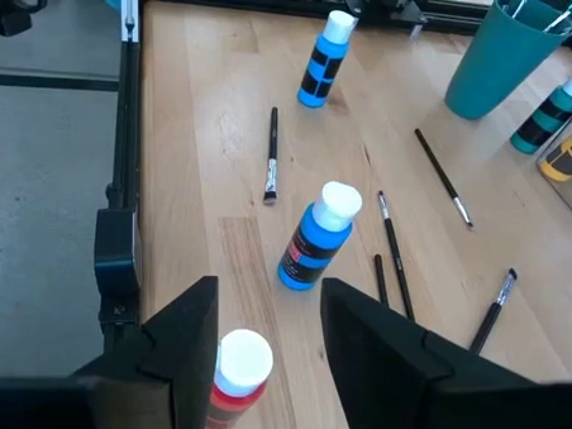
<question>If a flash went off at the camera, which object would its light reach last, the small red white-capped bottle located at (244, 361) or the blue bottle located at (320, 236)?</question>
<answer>The blue bottle.</answer>
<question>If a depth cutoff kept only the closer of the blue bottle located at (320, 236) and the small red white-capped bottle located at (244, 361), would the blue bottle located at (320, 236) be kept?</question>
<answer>No.</answer>
